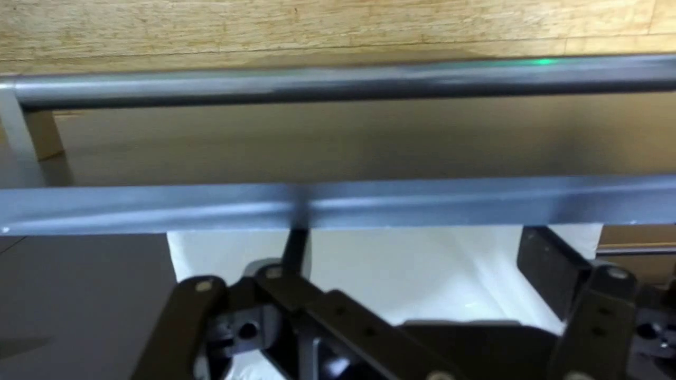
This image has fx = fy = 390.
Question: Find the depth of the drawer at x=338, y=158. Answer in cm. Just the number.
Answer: 15.4

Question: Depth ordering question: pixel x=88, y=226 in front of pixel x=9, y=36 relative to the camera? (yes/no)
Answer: yes

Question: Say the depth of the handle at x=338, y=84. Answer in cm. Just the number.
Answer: 16.1

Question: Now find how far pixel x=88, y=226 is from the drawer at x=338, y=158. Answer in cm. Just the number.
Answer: 9.7

